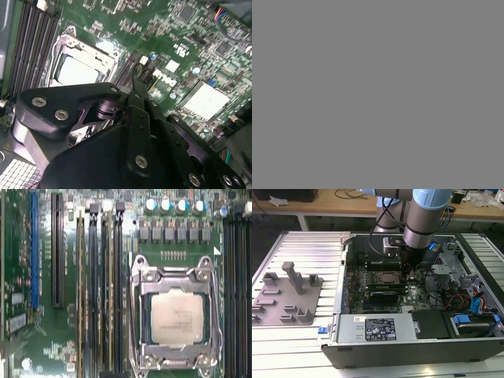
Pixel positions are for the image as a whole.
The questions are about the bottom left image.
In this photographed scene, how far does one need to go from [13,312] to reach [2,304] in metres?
0.015

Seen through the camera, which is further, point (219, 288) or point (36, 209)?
point (219, 288)

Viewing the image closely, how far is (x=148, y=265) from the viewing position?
208 millimetres

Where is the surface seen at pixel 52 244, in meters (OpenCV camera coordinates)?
(-0.059, -0.032, 0.194)

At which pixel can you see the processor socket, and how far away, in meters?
(177, 317), 0.205 meters

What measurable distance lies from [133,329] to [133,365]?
30mm

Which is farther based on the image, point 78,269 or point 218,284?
point 218,284

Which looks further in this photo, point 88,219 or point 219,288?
point 219,288

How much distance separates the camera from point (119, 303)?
0.203 m

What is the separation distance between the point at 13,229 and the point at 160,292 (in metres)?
0.121

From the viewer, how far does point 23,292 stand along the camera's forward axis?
0.161 m

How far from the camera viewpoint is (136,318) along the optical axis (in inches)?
7.99

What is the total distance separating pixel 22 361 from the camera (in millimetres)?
189

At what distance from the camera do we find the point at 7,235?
130mm

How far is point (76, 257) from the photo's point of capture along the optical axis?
0.650ft

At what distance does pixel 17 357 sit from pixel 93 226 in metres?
0.122

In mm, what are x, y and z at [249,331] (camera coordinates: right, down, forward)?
(104, 41, 220)

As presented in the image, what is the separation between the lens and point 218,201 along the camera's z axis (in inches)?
8.64
